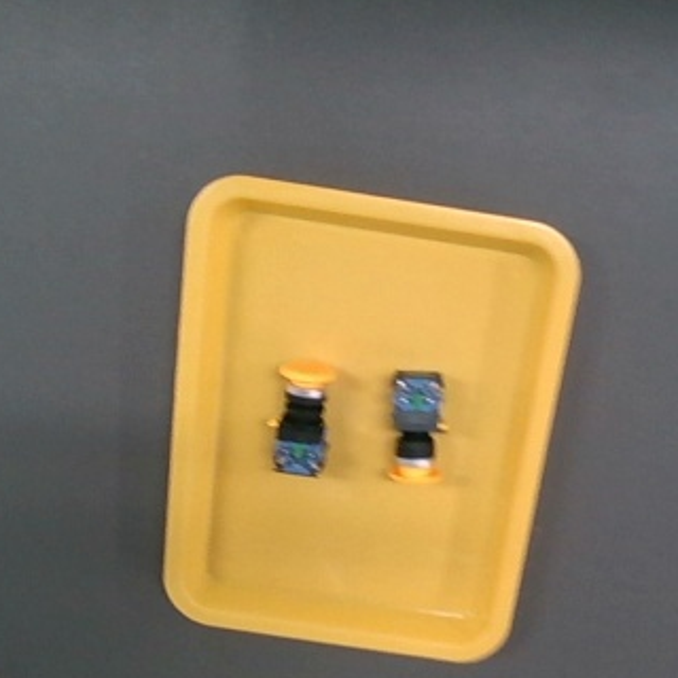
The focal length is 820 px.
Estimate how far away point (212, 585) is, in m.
0.65
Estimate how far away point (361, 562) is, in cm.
64.7
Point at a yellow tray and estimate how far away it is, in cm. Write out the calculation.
Location: (369, 282)
Edge pixels: (323, 642), (391, 200)
Apparent size = √((391 − 323)² + (642 − 200)²) = 447 px
Real size ≈ 33.4 cm
Depth = focal length × real size / apparent size = 820 × 33.4 / 447 = 61.3 cm
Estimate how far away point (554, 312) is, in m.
0.56
